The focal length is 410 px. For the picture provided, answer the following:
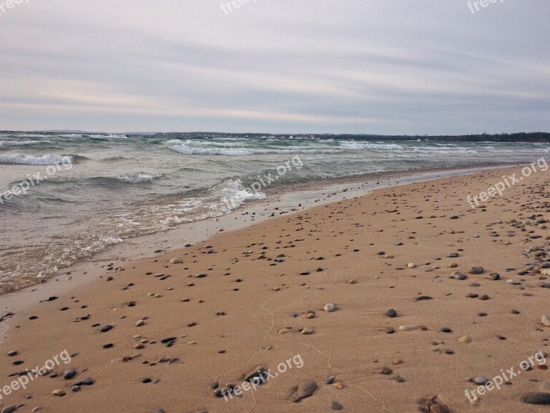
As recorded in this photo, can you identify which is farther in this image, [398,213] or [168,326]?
[398,213]

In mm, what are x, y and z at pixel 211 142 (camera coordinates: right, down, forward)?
(-8358, -8369, 53523)

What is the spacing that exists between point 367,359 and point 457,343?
0.72 m

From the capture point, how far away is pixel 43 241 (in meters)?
7.99

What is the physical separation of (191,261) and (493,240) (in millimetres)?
4889

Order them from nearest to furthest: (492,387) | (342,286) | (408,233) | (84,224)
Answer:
1. (492,387)
2. (342,286)
3. (408,233)
4. (84,224)

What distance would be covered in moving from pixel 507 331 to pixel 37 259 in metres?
6.96

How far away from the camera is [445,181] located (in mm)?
18288

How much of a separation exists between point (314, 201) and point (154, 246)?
667cm

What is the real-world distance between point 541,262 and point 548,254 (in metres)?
0.37

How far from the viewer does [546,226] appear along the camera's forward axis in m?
7.06

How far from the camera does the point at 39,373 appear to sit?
3.55 metres

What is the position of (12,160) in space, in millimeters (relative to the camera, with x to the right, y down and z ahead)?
(-15674, -2766, 24479)

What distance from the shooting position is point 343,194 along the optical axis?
14.9 metres

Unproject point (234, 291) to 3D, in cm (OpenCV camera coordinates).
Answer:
(-51, 106, 511)

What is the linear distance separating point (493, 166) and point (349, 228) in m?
24.9

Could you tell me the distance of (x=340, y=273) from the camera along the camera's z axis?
5329 millimetres

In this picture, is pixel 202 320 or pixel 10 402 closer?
pixel 10 402

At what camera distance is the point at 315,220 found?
9.96 meters

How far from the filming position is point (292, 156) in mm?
33077

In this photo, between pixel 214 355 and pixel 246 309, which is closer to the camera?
pixel 214 355

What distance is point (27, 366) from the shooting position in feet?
12.2

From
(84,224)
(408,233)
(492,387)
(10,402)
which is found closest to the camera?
(492,387)
